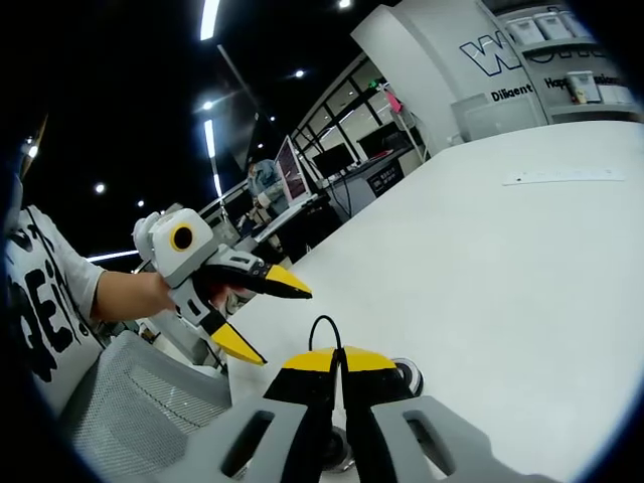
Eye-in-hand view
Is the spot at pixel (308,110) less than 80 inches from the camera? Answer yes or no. No
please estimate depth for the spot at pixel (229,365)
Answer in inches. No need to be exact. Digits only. 12
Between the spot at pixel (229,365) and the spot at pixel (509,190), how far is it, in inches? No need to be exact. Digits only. 23
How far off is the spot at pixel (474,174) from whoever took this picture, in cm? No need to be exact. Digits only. 42
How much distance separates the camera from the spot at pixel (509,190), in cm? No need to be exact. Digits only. 27
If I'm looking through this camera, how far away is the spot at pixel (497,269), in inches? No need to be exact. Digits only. 7
